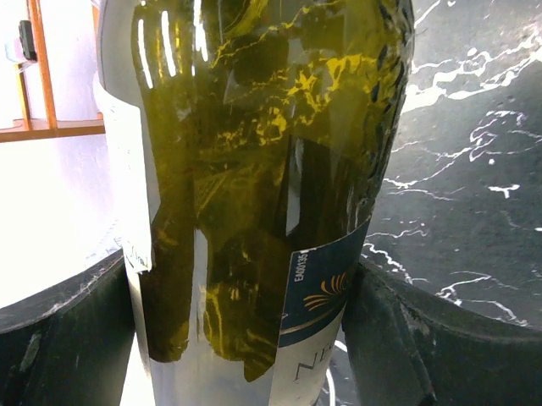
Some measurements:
Prompt: Which of the two, the surface at (x=102, y=214) or the surface at (x=529, y=286), is further from the camera?
a) the surface at (x=102, y=214) b) the surface at (x=529, y=286)
Response: a

Prompt: the depth at the surface at (x=342, y=384)?
a) 38.3 centimeters b) 59.9 centimeters
Response: a

Prompt: The surface at (x=526, y=118) nearer to the lens than the surface at (x=380, y=285)?
a) Yes b) No
Response: b

Prompt: In three-dimensional space, how far apart are the surface at (x=342, y=384) and the surface at (x=102, y=214)?
a) 70.2 centimeters b) 49.1 centimeters
Response: b

Prompt: Guess how far the surface at (x=503, y=183) is from the lens.
a) 13.7 centimeters b) 24.8 centimeters
Response: b

